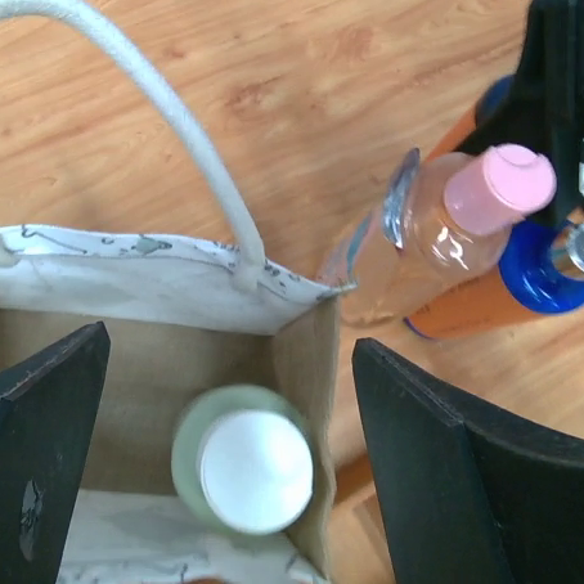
Among the bag located at (121,270) and the white cap located at (250,466), the end effector's fingertips are closer to the white cap.
